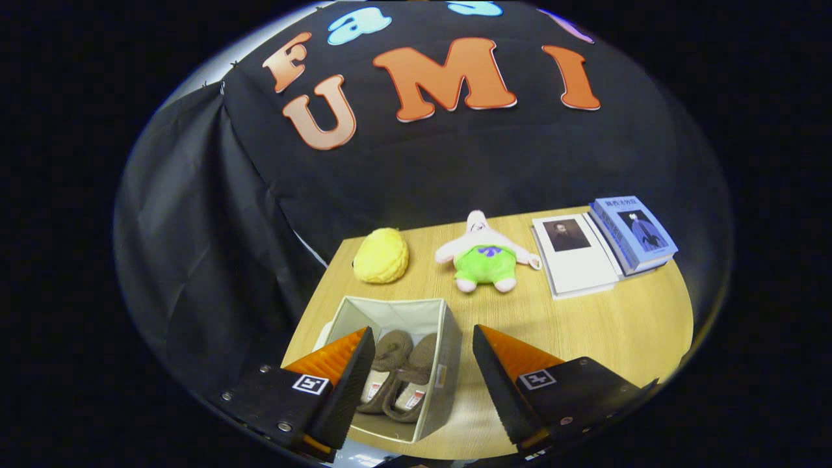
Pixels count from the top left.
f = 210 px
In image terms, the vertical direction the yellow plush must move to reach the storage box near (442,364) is down.
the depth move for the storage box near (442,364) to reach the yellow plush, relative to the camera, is farther
